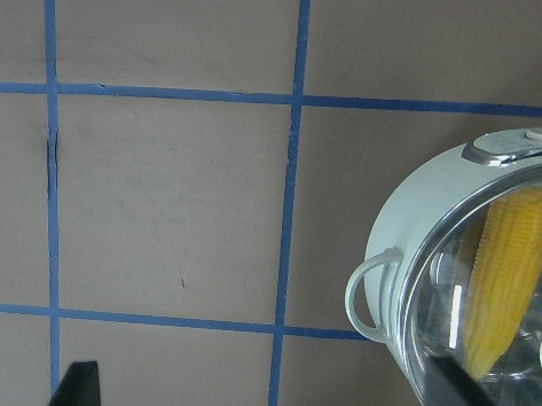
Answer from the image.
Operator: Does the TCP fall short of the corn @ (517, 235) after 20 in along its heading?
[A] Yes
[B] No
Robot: [B]
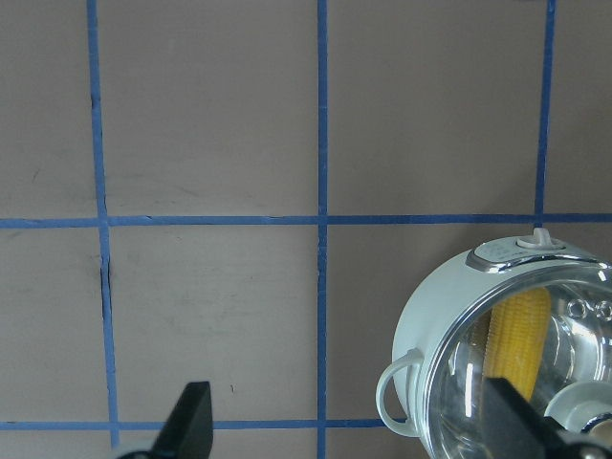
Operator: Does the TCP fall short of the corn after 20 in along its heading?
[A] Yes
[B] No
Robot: [B]
